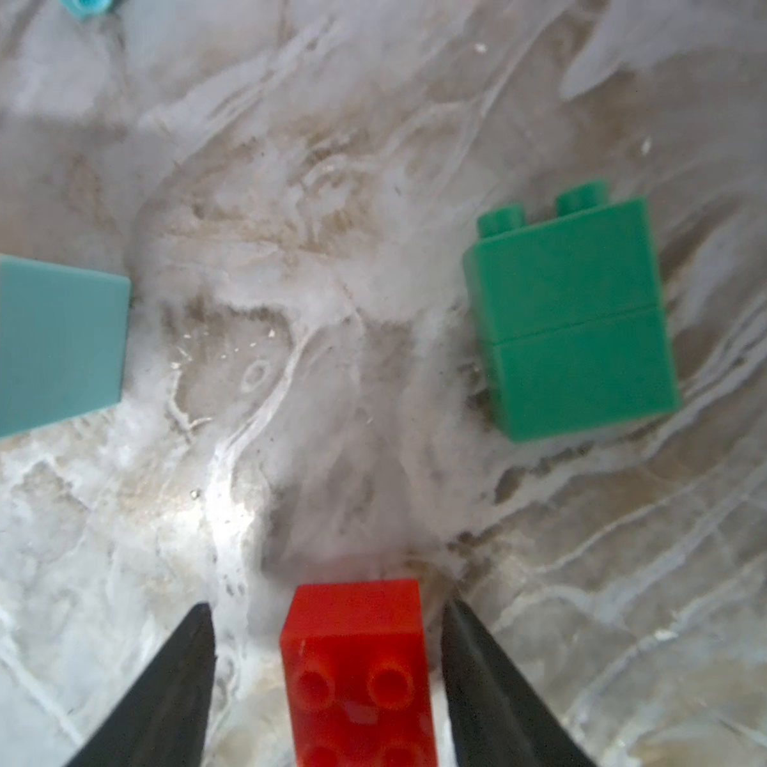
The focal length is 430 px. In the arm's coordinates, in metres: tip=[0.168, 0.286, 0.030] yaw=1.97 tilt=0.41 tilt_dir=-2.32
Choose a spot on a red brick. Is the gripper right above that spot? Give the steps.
Red brick: pixel (354, 663)
Where the gripper would land: (333, 626)
Gap right in the image: about 0.005 m
Gap up in the image: about -0.006 m
Image right, in the arm's axes = (cos(yaw), sin(yaw)) = (cos(1.97), sin(1.97)) = (-0.389, 0.921)
Image up, in the arm's axes = (-sin(yaw), cos(yaw)) = (-0.921, -0.389)
Move = gap right * image right + gap up * image up = 0.005 * (-0.389, 0.921) + (-0.006) * (-0.921, -0.389) = (0.004, 0.007) m
New position = tip + move = (0.168, 0.286) + (0.004, 0.007) = (0.172, 0.293) m
Length of the move = sqrt(0.004^2 + 0.007^2) = 0.008 m
Lined up (within 0.02 m)? 0.008 < 0.02, so yes
